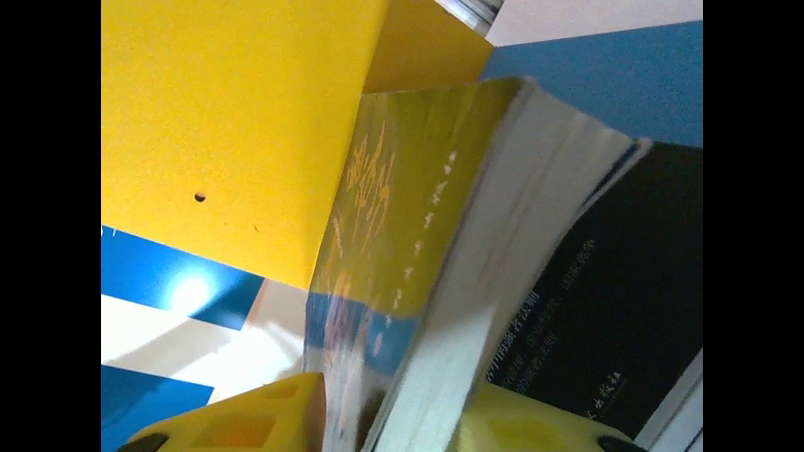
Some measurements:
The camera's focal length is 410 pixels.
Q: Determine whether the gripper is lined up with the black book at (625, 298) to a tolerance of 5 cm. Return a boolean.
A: false
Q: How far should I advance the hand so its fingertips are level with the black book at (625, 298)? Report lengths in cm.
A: around 1.4 cm
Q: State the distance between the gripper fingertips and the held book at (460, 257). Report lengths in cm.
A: around 4.4 cm
